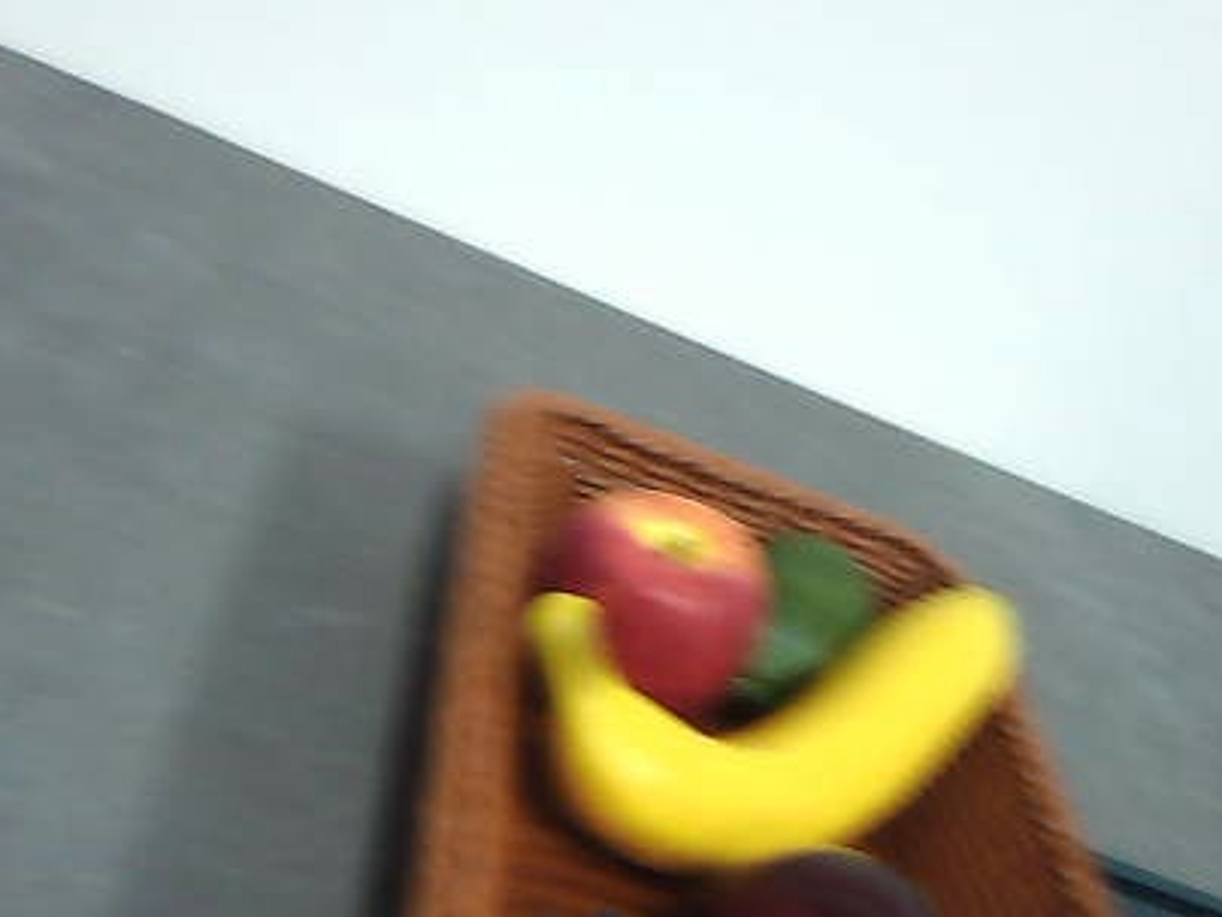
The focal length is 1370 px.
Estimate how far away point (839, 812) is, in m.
0.386
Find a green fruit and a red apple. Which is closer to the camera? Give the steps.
Green fruit: pixel (821, 594), depth ≈ 44.9 cm
Red apple: pixel (673, 573), depth ≈ 38.9 cm
Comparison: 38.9 < 44.9
Answer: red apple
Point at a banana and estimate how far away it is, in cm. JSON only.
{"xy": [688, 800], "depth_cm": 35.7}
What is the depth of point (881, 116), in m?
0.687
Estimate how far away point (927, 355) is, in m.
0.768
